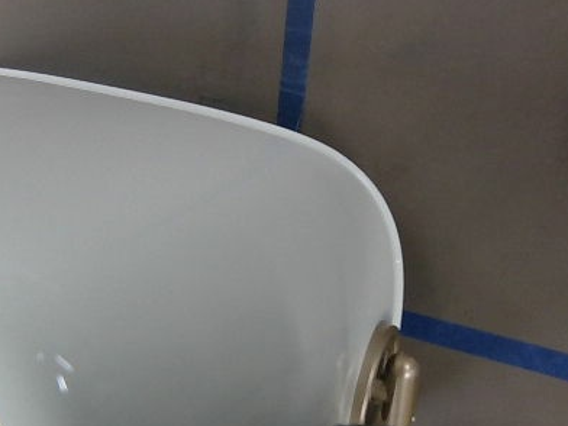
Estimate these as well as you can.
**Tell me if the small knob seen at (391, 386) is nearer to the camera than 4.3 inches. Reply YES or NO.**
NO

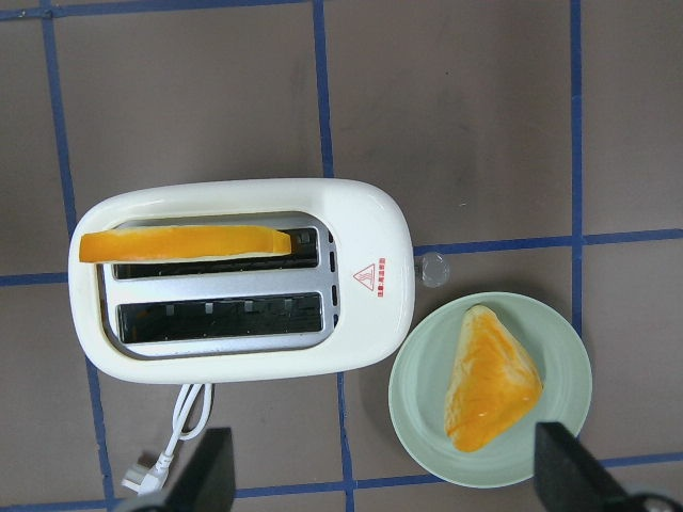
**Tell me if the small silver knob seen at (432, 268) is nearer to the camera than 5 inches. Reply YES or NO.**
NO

